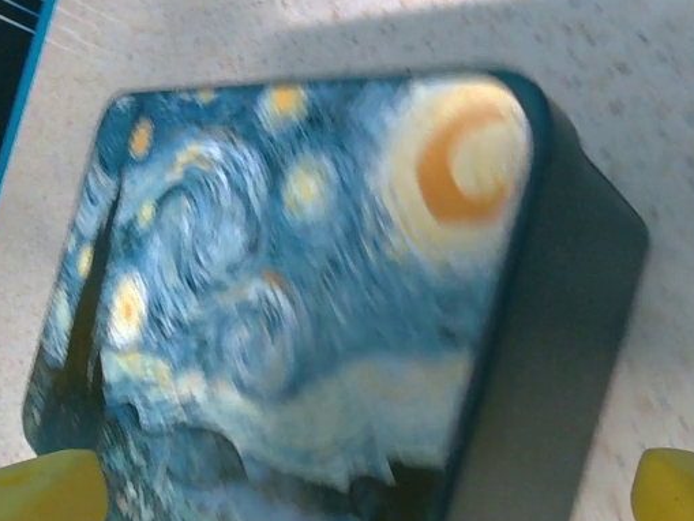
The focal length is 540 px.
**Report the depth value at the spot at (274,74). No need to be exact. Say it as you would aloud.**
two hundred sixty-two millimetres

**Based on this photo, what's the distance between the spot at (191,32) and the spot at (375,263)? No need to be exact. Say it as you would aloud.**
two hundred eighty-nine millimetres

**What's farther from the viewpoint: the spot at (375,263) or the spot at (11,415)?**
the spot at (11,415)

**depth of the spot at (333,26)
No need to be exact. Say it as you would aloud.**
two hundred forty millimetres

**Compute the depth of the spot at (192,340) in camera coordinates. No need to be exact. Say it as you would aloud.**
one hundred thirty-one millimetres

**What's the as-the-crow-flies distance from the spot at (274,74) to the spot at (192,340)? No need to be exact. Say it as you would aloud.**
one hundred seventy-one millimetres

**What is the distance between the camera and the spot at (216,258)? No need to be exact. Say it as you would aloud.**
one hundred thirty-one millimetres

